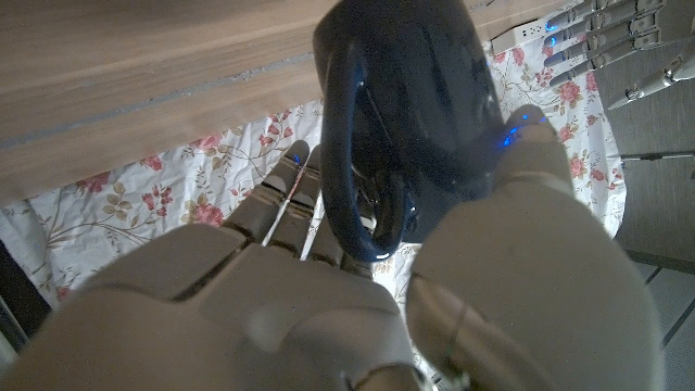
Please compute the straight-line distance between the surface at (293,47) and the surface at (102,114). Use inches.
7.8 inches
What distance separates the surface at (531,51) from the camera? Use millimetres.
747 millimetres
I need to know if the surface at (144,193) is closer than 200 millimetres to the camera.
no
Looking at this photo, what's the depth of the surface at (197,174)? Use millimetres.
493 millimetres
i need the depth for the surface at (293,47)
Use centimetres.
26.5 centimetres
